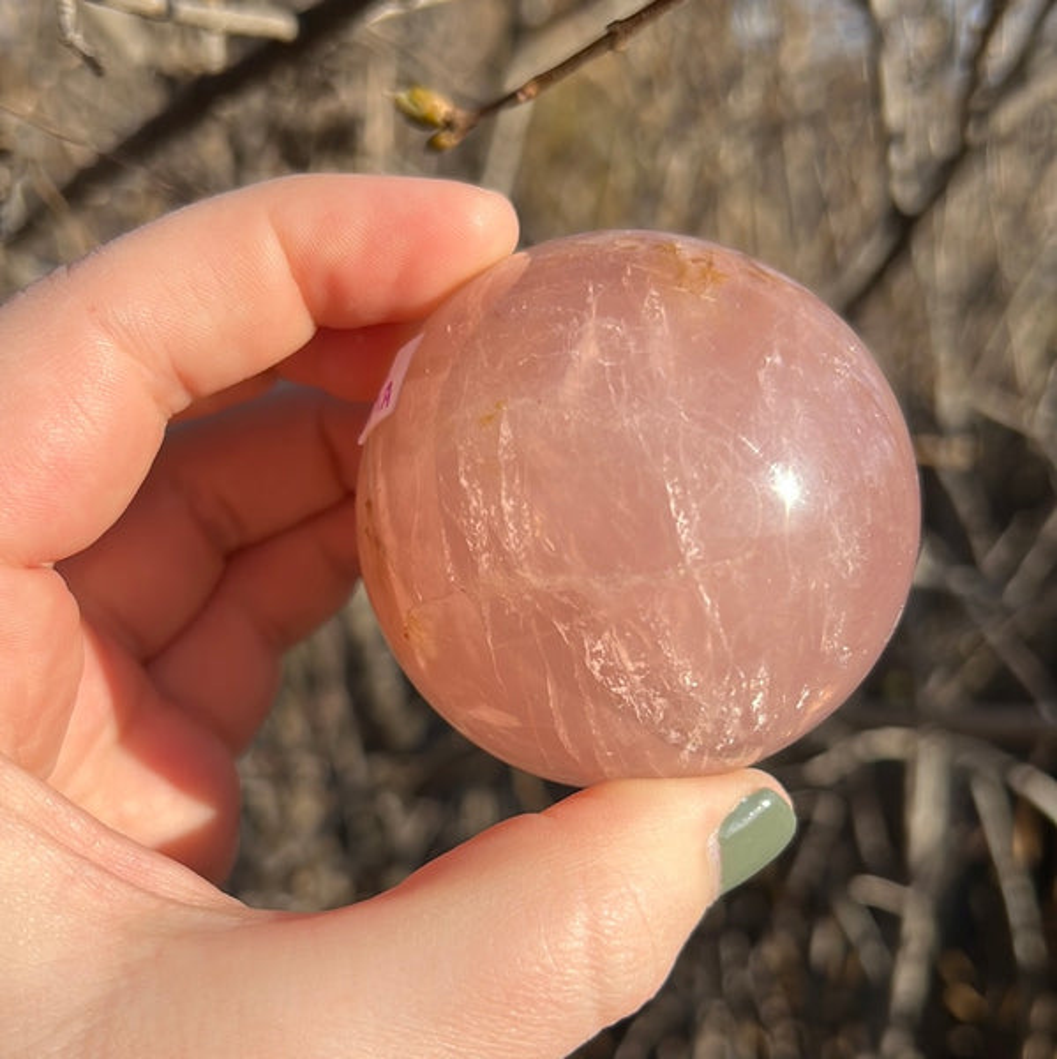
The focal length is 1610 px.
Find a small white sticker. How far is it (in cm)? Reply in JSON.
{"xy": [390, 387], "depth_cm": 18.0}
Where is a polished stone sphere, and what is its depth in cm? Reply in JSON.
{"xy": [637, 507], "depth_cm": 16.0}
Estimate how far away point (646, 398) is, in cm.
16.2
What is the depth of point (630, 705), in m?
0.16
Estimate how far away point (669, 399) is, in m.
0.16
